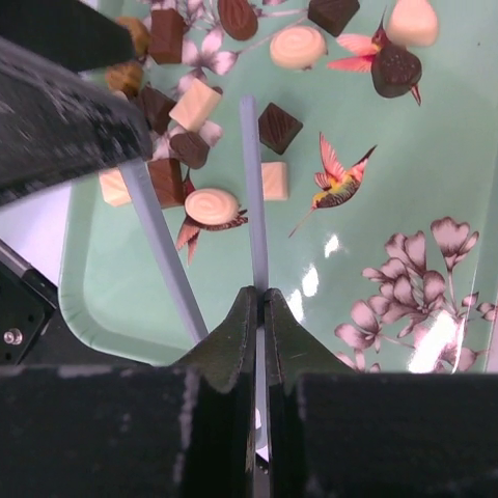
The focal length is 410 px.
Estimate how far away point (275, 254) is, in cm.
28.9
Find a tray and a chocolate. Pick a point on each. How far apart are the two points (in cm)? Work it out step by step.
Tray: pixel (390, 274), depth ≈ 27.2 cm
Chocolate: pixel (277, 127), depth ≈ 27.5 cm
Offset in the image plane ≈ 12.5 cm
Depth offset = 27.5 - 27.2 = 0.3 cm
Straight-line distance = sqrt(offset in the image plane^2 + depth offset^2) = sqrt(12.5^2 + 0.3^2) = 12.5 cm
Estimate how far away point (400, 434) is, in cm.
3.1
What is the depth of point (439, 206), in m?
0.27
